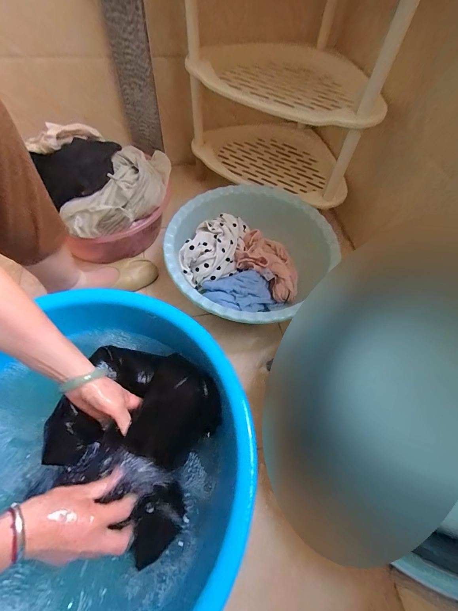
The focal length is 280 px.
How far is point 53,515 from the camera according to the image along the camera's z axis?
31.6 centimetres

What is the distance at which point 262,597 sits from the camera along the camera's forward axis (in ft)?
1.330

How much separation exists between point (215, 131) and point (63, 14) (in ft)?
1.393

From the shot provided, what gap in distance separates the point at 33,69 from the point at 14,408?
794 millimetres

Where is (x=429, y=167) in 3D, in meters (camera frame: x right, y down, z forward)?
(0.476, -0.326, 0.652)

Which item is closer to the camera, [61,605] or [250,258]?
[61,605]

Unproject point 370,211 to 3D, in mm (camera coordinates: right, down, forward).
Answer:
(459, -305, 891)

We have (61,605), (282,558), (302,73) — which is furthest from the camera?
(302,73)

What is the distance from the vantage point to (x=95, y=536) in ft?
1.071

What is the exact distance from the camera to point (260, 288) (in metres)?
0.621

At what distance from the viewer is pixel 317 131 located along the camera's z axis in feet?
2.840

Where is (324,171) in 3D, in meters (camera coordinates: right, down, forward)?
(0.292, -0.409, 0.840)

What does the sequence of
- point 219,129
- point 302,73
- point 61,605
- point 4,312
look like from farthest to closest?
point 219,129, point 302,73, point 61,605, point 4,312

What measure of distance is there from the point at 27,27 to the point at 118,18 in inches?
8.85

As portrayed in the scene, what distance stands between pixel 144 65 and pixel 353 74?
20.19 inches

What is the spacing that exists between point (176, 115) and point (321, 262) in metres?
0.611

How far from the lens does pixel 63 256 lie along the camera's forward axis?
1.642 feet

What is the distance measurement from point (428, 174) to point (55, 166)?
839 millimetres

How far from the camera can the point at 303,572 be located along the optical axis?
1.379ft

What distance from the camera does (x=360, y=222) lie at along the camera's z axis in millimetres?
946

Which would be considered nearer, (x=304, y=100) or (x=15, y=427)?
(x=15, y=427)

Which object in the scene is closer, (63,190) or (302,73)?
(63,190)

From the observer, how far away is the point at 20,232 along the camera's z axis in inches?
15.45
